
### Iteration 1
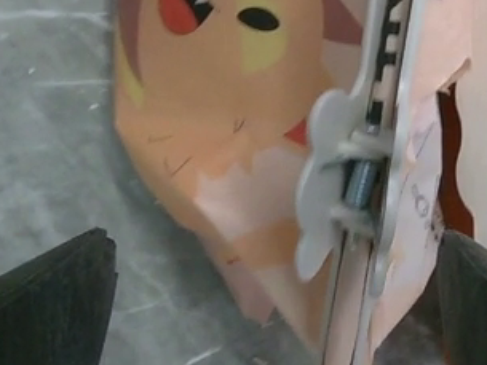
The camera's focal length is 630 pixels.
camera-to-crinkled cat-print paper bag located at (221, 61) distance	7.8 inches.
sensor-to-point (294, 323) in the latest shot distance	7.7 inches.

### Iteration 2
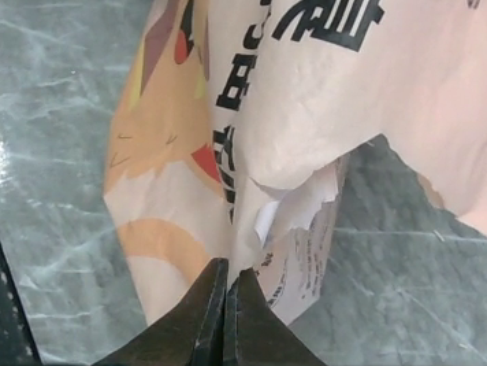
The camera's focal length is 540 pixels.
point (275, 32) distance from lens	5.3 inches.
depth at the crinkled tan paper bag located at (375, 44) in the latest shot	5.2 inches.
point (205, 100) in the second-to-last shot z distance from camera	8.2 inches.
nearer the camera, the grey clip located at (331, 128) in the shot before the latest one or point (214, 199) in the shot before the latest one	The grey clip located at (331, 128) in the shot before the latest one.
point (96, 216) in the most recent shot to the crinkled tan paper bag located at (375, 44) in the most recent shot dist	8.2 inches.
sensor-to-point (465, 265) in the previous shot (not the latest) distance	4.9 inches.
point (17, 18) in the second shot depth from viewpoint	11.6 inches.
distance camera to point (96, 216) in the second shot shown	11.7 inches.
